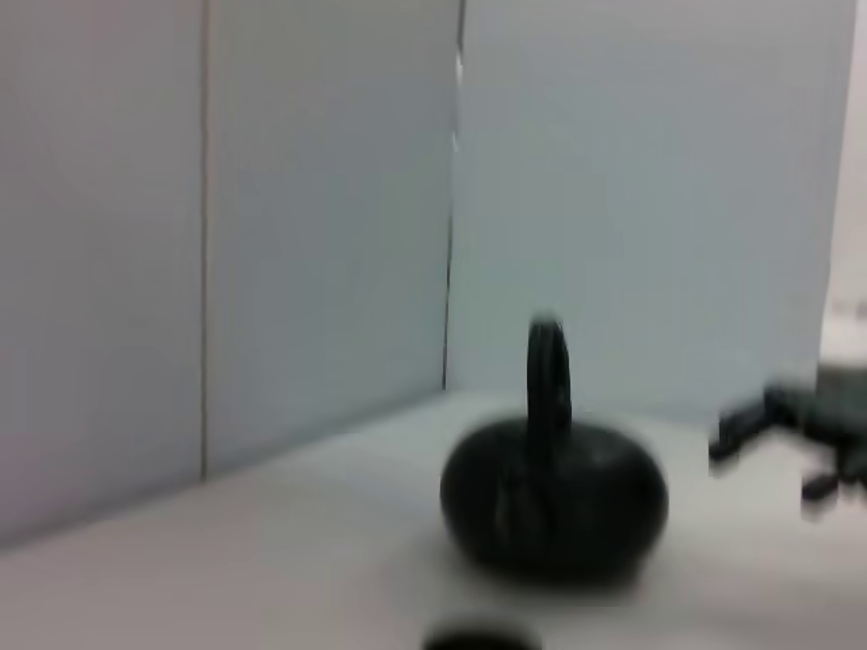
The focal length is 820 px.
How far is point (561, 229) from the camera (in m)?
0.905
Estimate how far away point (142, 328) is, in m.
0.576
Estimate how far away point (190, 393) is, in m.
0.622
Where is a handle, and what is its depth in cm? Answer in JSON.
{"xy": [549, 386], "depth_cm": 45.1}
